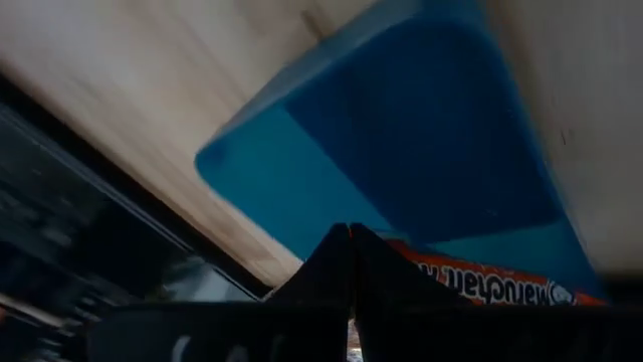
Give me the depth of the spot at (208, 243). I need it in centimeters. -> 35.6 centimeters
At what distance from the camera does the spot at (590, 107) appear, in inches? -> 5.7 inches
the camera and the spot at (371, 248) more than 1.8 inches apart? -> yes
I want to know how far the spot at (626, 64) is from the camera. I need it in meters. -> 0.129 meters
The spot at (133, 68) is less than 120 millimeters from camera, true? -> no
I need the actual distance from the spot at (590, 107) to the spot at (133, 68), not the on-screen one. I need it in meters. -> 0.247 meters
